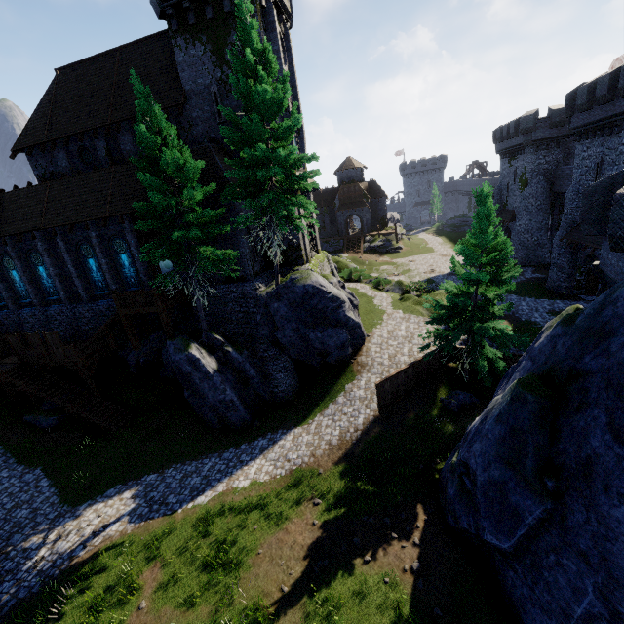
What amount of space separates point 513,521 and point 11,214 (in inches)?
1388

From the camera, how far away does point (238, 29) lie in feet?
46.5

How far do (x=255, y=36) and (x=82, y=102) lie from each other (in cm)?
1716

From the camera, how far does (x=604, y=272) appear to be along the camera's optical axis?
11812mm

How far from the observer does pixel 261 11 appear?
1864 centimetres

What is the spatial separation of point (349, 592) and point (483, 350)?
1214cm

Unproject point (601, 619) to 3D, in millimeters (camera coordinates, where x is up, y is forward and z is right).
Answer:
(-7452, 7559, 7004)

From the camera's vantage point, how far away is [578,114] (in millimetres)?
25969

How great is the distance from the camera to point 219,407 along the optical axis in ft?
62.7

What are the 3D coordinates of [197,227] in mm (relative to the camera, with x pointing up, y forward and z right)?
(4532, 16766, -6156)

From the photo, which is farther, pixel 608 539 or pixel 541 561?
pixel 541 561

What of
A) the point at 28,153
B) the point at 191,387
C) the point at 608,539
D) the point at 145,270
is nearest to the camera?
the point at 608,539

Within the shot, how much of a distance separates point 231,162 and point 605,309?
16736 millimetres

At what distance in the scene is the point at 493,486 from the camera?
10.3 metres

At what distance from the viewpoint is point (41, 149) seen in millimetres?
23391

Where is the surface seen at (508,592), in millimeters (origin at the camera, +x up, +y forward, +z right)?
(-8711, 9695, 6105)

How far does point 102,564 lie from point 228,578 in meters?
5.79

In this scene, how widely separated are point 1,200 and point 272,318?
2419 cm

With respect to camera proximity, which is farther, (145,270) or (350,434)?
(145,270)

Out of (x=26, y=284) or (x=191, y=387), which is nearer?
(x=191, y=387)

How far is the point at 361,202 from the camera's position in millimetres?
56938

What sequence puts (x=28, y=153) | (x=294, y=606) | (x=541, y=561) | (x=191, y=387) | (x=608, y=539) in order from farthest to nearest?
(x=28, y=153)
(x=191, y=387)
(x=294, y=606)
(x=541, y=561)
(x=608, y=539)

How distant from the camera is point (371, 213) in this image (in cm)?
6025
